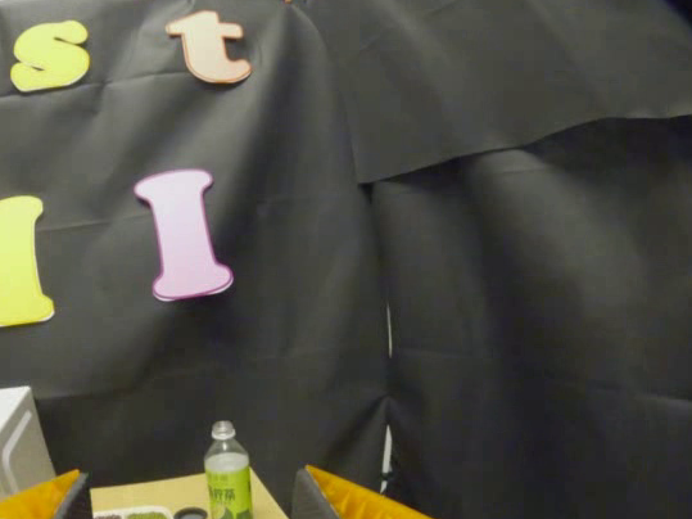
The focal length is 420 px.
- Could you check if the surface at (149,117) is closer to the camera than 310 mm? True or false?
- False.
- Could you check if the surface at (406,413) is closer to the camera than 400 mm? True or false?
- False.
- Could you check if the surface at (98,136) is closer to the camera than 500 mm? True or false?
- False.
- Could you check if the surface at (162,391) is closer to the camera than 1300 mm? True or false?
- True.
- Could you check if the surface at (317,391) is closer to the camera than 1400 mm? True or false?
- True.
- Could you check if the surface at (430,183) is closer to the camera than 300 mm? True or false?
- False.
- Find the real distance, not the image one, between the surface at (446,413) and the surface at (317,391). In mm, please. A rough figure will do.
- 301 mm.
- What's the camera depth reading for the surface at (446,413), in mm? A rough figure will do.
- 807 mm.
